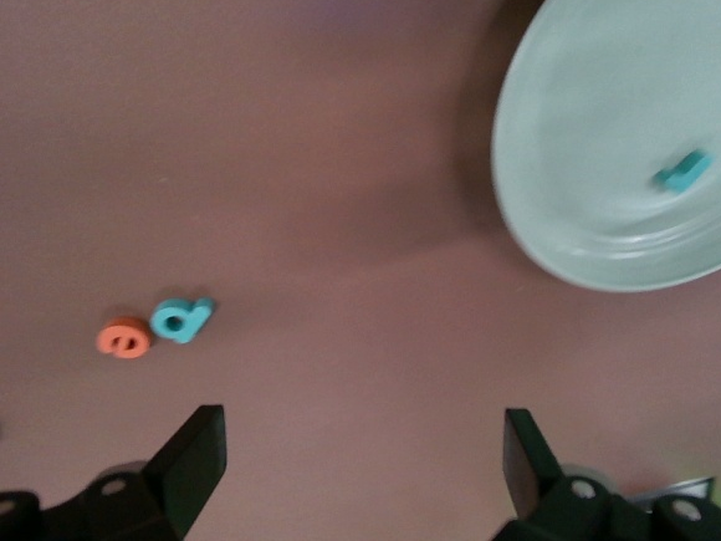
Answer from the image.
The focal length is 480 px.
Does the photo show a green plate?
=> Yes.
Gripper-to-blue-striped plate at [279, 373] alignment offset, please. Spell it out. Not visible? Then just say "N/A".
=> N/A
